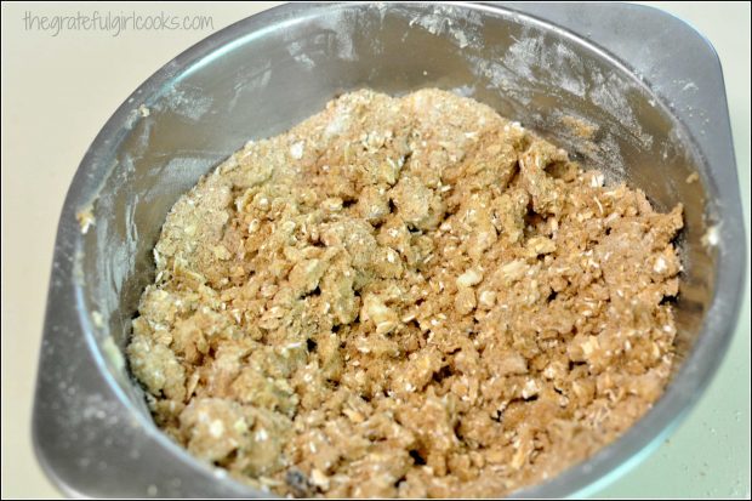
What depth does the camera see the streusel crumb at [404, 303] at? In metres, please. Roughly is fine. About 0.35 metres
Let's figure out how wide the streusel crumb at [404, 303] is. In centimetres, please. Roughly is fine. About 15 centimetres
